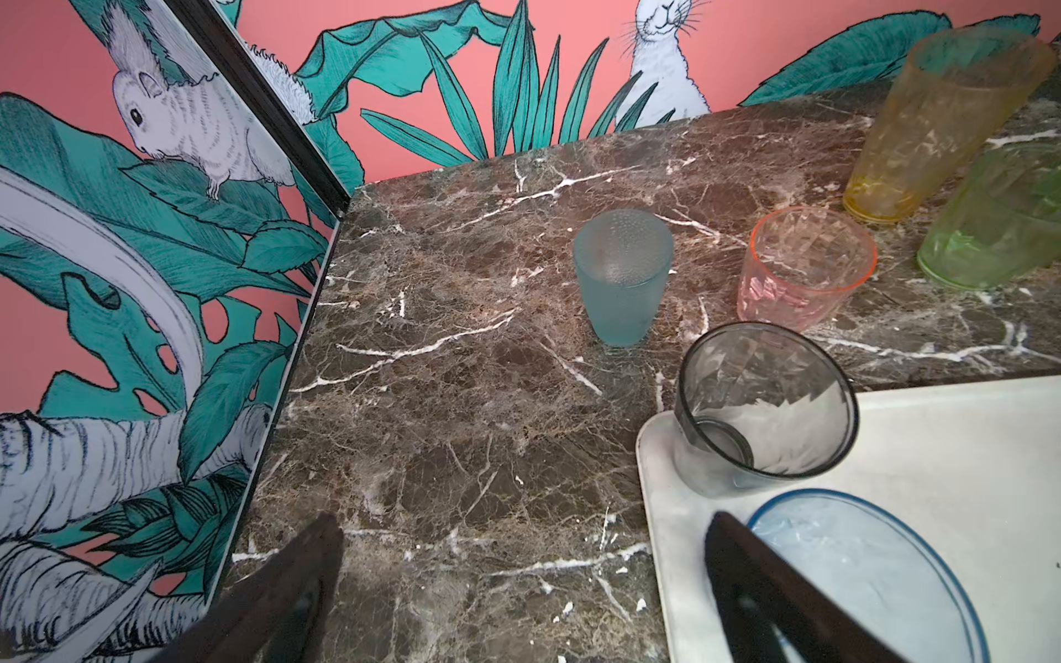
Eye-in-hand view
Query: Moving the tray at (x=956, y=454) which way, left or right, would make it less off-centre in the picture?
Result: left
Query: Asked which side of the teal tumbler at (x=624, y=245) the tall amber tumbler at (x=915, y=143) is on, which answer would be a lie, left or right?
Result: left
